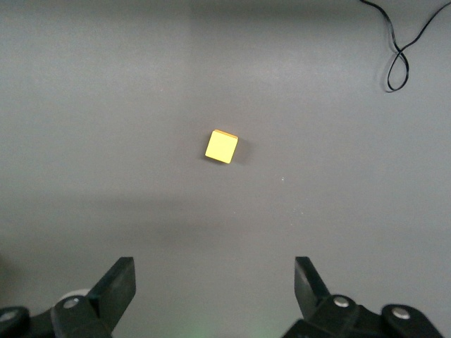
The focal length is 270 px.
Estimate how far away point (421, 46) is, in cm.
52.2
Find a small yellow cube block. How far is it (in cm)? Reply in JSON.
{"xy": [221, 147], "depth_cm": 52.1}
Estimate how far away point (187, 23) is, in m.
0.527
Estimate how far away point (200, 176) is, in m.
0.586
